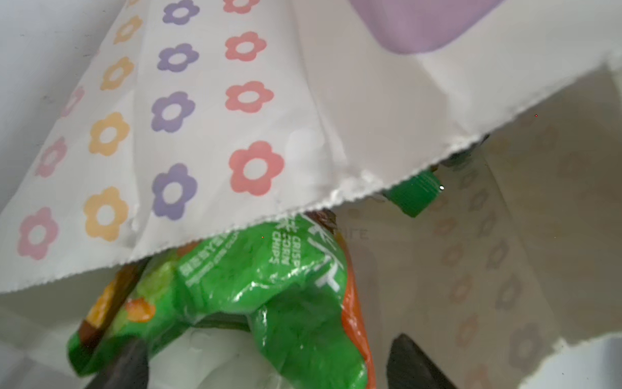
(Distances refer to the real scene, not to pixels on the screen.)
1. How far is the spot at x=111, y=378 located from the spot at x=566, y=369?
Approximately 380 millimetres.
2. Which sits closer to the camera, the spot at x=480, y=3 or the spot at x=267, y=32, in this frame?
The spot at x=480, y=3.
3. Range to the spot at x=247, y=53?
Approximately 100 millimetres.
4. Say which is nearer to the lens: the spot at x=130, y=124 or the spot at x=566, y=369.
The spot at x=130, y=124.
